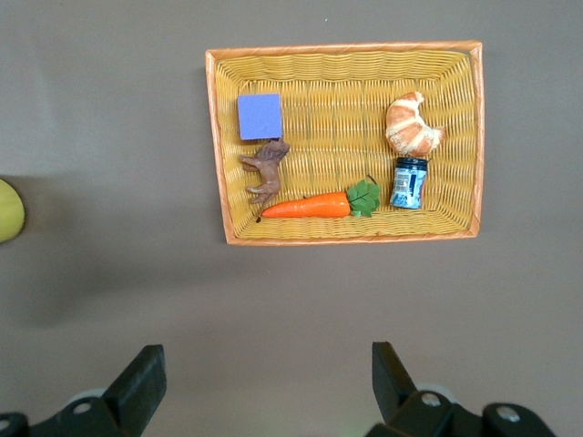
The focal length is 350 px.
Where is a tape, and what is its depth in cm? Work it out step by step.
Position in the image: (6, 209)
Edge pixels: (13, 187), (13, 238)
Size in pixels = 238 - 187 = 51 px
Physical size: about 8.5 cm
Distance = focal length * physical size / size in pixels = 350 * 8.5 / 51 = 58.3 cm
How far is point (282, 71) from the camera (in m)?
0.529
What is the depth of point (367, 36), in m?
0.547
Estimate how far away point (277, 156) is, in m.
0.554
